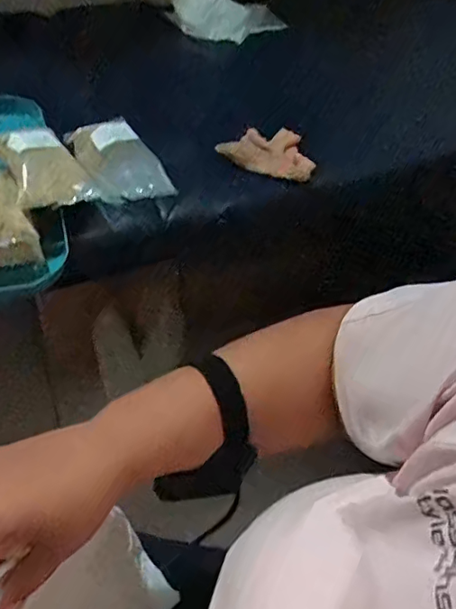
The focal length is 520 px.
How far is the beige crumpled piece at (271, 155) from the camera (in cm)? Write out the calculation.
Endpoints: (217, 144), (315, 167)
True size ≈ 14.1 cm
Apparent size = sqrt((315 - 217)^2 + (167 - 144)^2) = 101 px
Depth = focal length * true size / apparent size = 520 * 14.1 / 101 = 72.6 cm
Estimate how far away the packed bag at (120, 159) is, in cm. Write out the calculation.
Endpoints: (64, 136), (176, 193)
True size ≈ 16.0 cm
Apparent size = sqrt((176 - 64)^2 + (193 - 136)^2) = 126 px
Depth = focal length * true size / apparent size = 520 * 16.0 / 126 = 66.0 cm
